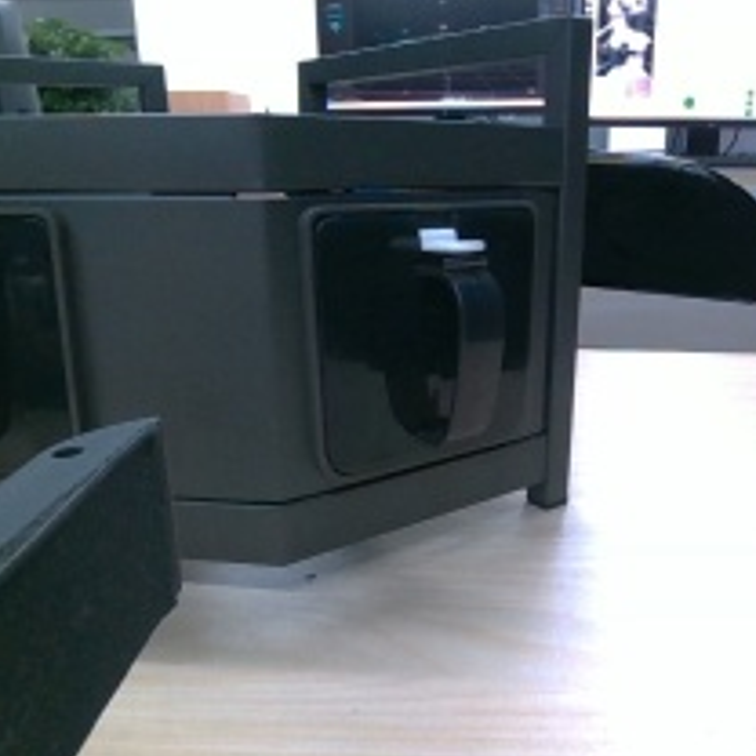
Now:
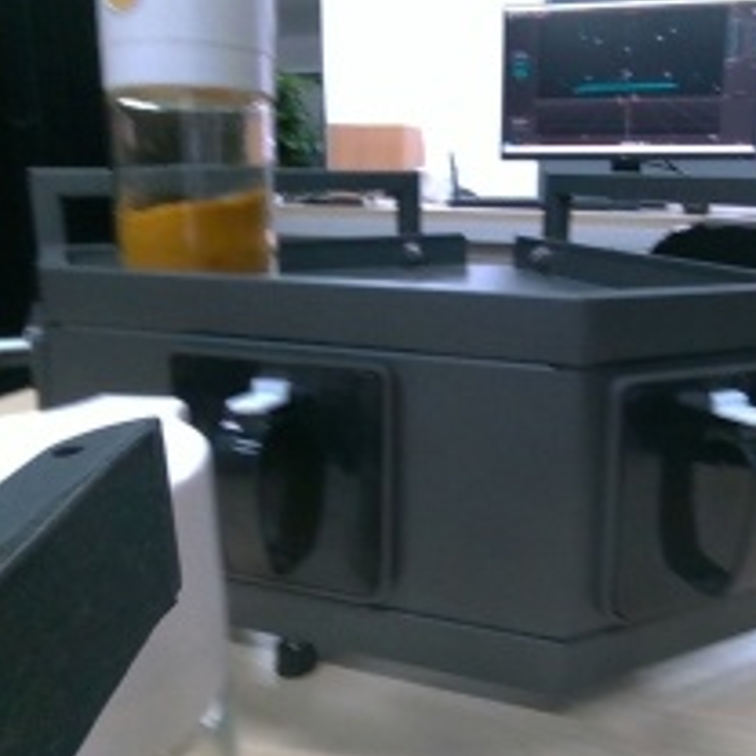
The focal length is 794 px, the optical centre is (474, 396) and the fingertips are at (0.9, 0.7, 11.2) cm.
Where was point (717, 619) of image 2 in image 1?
[457, 480]
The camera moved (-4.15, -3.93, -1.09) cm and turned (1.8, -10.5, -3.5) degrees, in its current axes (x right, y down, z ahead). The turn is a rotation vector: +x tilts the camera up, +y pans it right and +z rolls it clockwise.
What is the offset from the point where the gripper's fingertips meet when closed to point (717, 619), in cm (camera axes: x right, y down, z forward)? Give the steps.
In image 1: (457, 480)
Lens distortion: small
With the camera's turn undone = (457, 480) rotated by (-1.8, 10.5, 3.5) degrees = (598, 510)
Parallax in x = 598 - 717 = -119 px
Pixels from centre = 598 - 474 = 124 px
Depth = (focal length * move right - pixels from centre * move ahead) / parallax = (794 * (-4.15) - 124 * (-1.09)) / (-119) = (-3295.1 - (-135.16)) / (-119) = -3159.94 / (-119) = 26.6 cm
Right of the camera = (x - centre x) * depth / focal length = (717 - 474) * 26.6 / 794 = 8.1 cm
Down from the camera = (y - centre y) * depth / focal length = (619 - 396) * 26.6 / 794 = 7.5 cm
Offset = (right, down, depth) - fingertips = (8.1, 7.5, 26.6) - (0.9, 0.7, 11.2) = (7.2, 6.8, 15.4) cm
Would closing now pinch that exact spot? no
